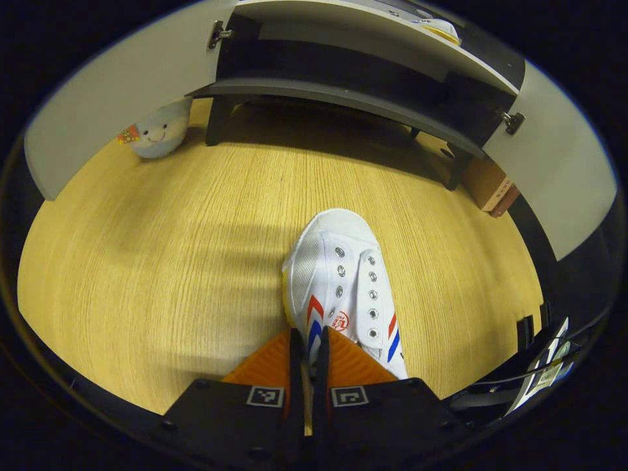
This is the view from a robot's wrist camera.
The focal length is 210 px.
Input: Range to the wooden floor at (151, 262)? Reply in plain English.
Output: Looks like 15.6 cm.
Input: Depth of the surface at (411, 300) from the viewer? Reply in plain English.
Output: Close to 19.4 cm.
Input: For this image, determine the depth of the open shoe cabinet at (347, 97). Reply in plain English.
Output: Depth: 20.4 cm.
Input: From the camera, how far is the surface at (450, 212)? Reply in plain English.
Output: The camera is 30.8 cm from the surface at (450, 212).
Input: Please report the distance between the lens and the surface at (295, 253). Reply in plain English.
Output: 17.1 cm.
Input: Who's farther from the camera here, the surface at (408, 305) or the surface at (424, 156)? Reply in plain English.
Output: the surface at (424, 156)
Input: Which object has the greater depth, the surface at (321, 219) or the surface at (318, 152)? Reply in plain English.
Output: The surface at (318, 152) is the more distant one.
